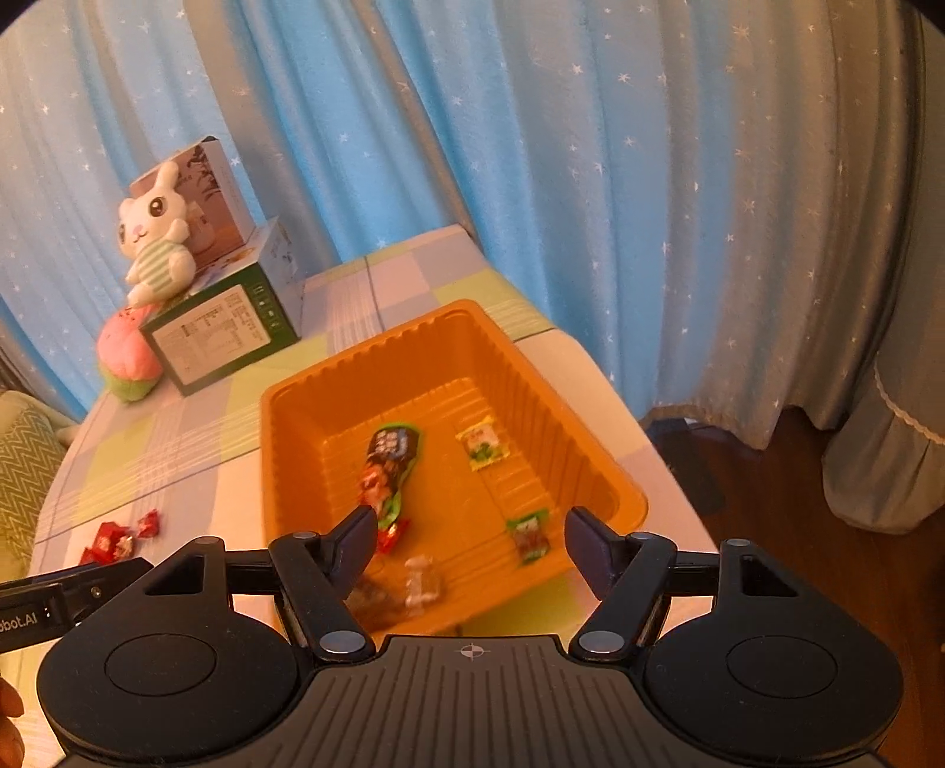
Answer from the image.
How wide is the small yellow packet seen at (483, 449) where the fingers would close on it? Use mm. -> 27 mm
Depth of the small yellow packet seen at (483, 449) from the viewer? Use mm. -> 335 mm
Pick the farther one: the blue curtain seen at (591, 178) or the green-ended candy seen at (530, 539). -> the blue curtain
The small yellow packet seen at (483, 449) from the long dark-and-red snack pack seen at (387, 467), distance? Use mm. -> 73 mm
